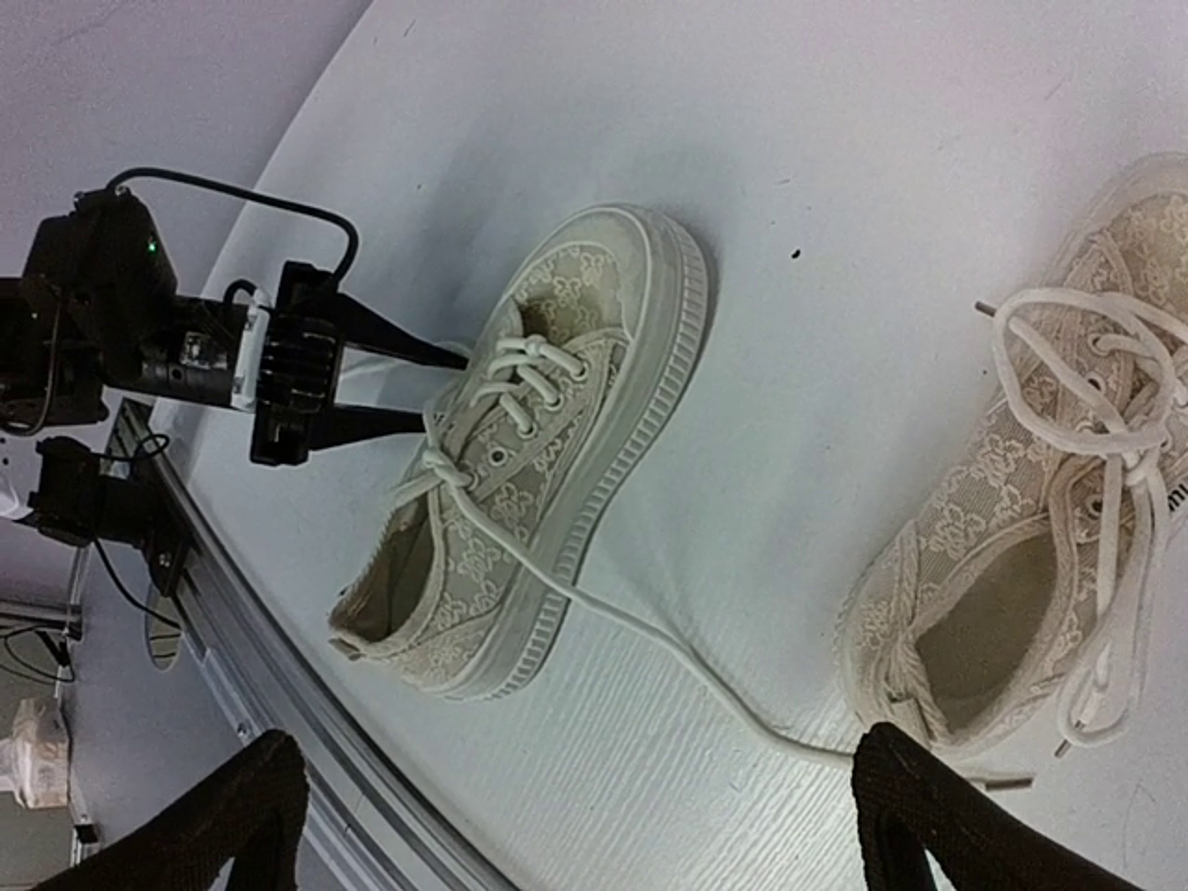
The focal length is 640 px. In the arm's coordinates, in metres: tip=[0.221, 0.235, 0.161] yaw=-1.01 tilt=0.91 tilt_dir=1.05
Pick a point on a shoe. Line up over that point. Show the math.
Shoe: at (1005, 602)
Spot straight below the gripper: (803, 687)
Offset right in the picture ≈ 0.074 m
Offset up in the picture ≈ 0.023 m
Picture right, in the arm's axes = (cos(yaw), sin(yaw)) = (cos(-1.01), sin(-1.01)) = (0.532, -0.847)
Picture up, in the arm's axes = (-sin(yaw), cos(yaw)) = (0.847, 0.532)
Move = offset right × picture right + offset up × picture up = 0.074 × (0.532, -0.847) + 0.023 × (0.847, 0.532) = (0.059, -0.050) m
New position = tip + move = (0.221, 0.235) + (0.059, -0.050) = (0.280, 0.185) m
Length of the move = √(0.059² + (-0.050)²) = 0.077 m
Lined up already (within 0.02 m)? 0.077 ≥ 0.02, so no
